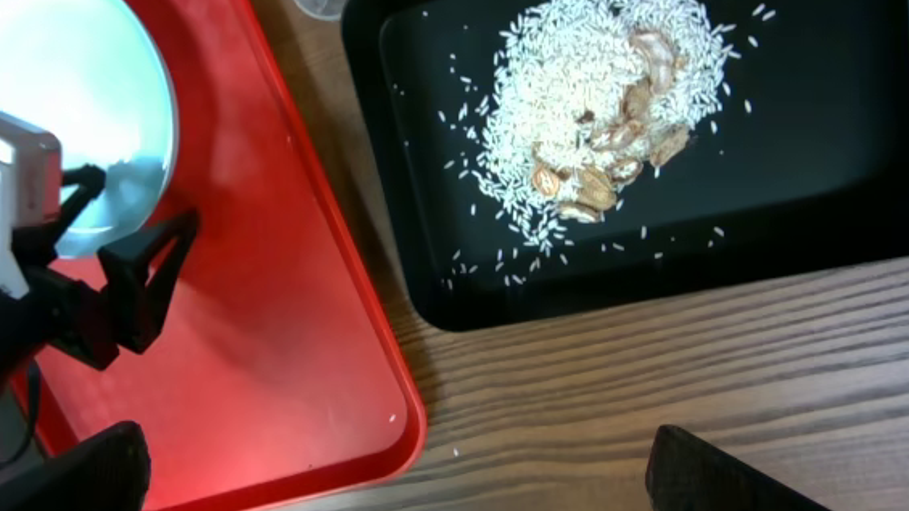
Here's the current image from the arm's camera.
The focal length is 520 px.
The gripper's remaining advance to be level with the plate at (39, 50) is 11 in.
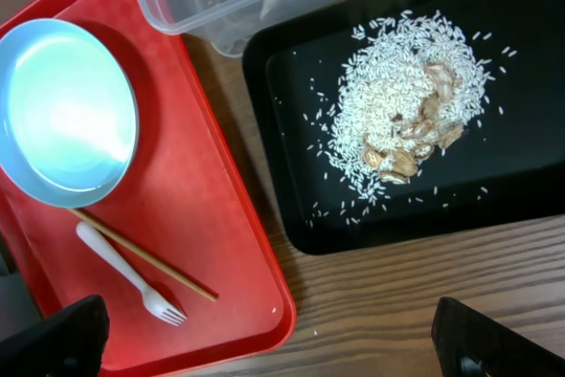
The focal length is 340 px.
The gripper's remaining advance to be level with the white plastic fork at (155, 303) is 8 in.
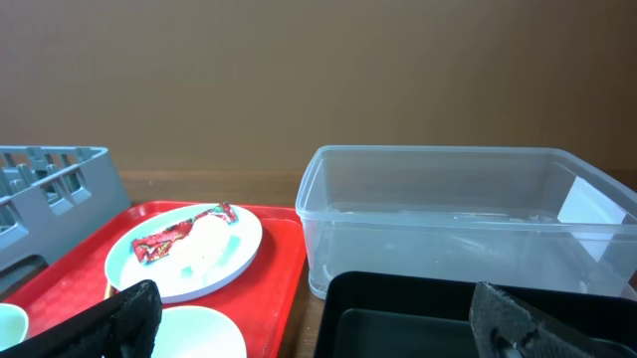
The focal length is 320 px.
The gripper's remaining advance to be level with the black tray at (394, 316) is 6 in.
